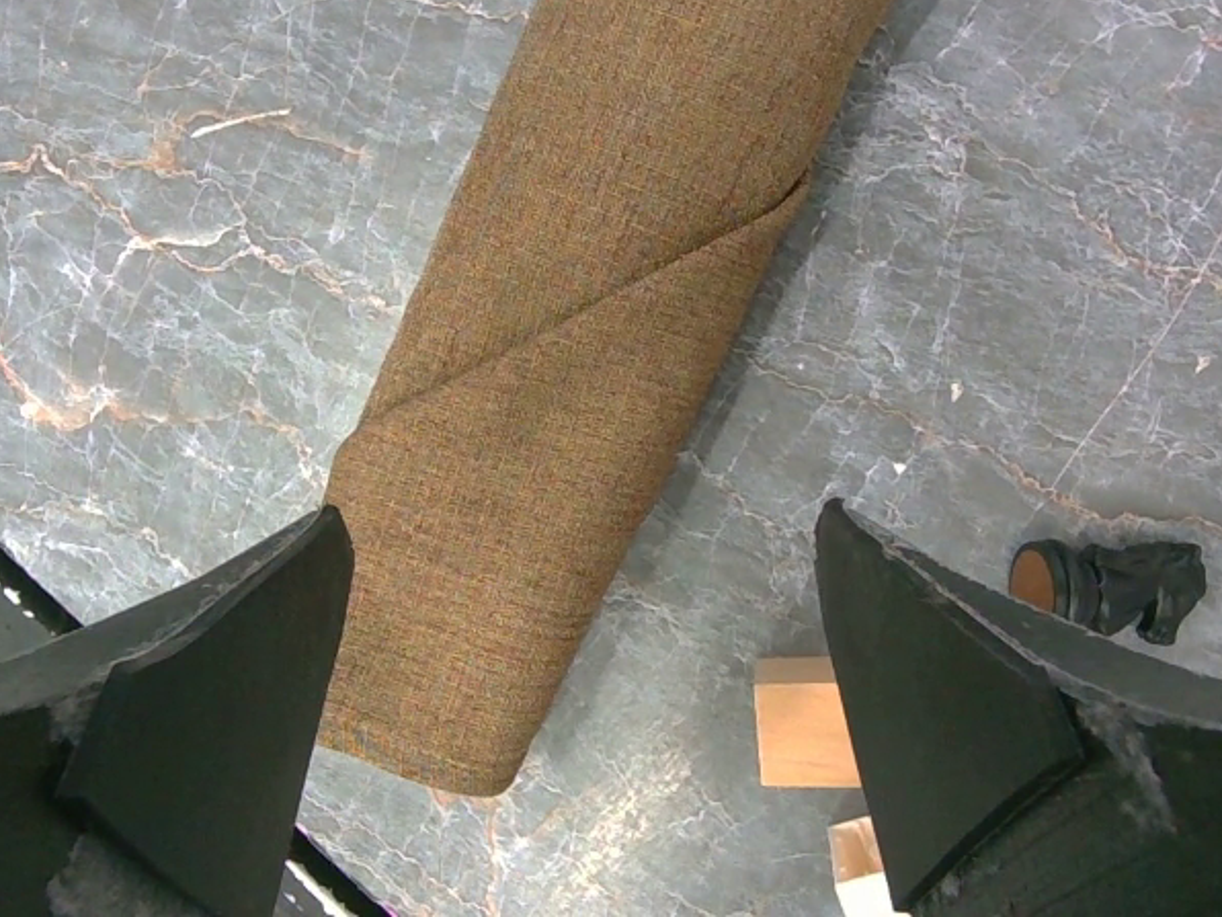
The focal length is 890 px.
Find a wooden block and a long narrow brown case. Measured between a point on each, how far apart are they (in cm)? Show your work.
Wooden block: at (802, 723), depth ≈ 21.2 cm
Long narrow brown case: at (607, 302), depth ≈ 21.0 cm
Gap across the image ≈ 11.1 cm
Depth gap = 21.2 − 21.0 = 0.2 cm
Distance = √(gap across the image² + depth gap²) = √(11.1² + 0.2²) = 11.1 cm
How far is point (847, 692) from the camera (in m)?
0.13
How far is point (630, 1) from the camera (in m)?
0.21
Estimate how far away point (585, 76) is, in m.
0.21
